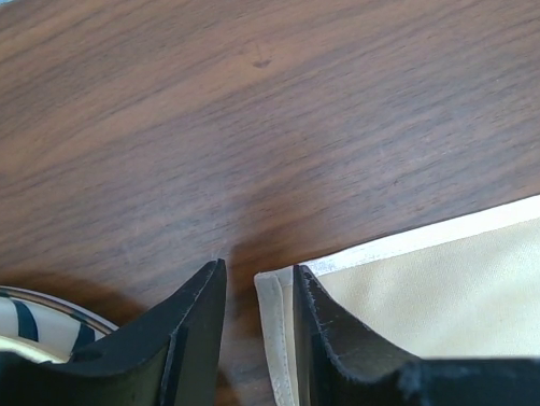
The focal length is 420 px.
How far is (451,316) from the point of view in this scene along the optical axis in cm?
16.0

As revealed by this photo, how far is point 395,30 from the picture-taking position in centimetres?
15.9

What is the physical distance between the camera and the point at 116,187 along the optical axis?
0.168 metres

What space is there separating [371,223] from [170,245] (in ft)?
0.261

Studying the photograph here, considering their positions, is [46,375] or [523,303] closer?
[46,375]

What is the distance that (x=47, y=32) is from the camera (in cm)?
16.8

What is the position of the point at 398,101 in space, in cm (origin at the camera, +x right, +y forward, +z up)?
(4.9, 15.9, 3.9)

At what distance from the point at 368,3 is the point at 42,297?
16.5cm

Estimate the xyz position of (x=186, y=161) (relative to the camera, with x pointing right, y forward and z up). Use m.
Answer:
(-0.033, 0.166, 0.016)

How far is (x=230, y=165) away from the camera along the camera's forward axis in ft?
0.540

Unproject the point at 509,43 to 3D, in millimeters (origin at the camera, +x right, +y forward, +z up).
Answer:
(91, 156, 61)

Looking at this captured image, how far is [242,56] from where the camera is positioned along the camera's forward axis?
163mm

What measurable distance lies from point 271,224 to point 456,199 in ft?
0.237

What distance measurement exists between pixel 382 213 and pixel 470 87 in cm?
5.9

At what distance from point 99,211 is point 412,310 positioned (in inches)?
5.11

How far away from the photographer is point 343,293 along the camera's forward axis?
16.3cm

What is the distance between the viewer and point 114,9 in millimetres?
166

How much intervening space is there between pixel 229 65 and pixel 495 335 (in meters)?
0.147

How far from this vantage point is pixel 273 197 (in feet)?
0.538

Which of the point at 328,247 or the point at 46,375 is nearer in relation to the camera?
the point at 46,375
